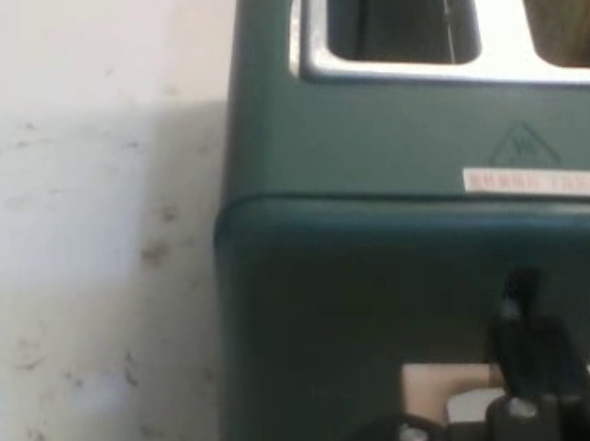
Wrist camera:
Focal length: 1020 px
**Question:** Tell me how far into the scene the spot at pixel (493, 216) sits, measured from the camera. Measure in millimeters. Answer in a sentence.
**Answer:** From the viewpoint of this photo, the spot at pixel (493, 216) is 196 mm away.

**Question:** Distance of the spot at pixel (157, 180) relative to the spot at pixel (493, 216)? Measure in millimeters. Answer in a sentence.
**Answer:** Taking depth into account, the spot at pixel (493, 216) and the spot at pixel (157, 180) are 243 mm apart.

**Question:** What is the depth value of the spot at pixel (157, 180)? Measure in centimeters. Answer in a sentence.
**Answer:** Looking through the camera, the spot at pixel (157, 180) is about 41.9 cm away.

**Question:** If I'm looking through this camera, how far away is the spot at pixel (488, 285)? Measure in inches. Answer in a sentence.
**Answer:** In camera coordinates, the spot at pixel (488, 285) has a depth of 8.1 in.

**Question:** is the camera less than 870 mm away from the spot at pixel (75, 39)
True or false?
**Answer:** True.

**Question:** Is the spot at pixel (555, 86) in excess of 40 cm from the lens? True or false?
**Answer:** False.

